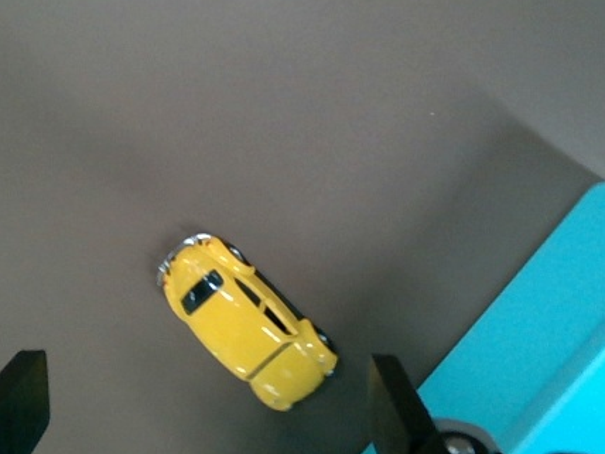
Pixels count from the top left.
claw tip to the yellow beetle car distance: 0.120m
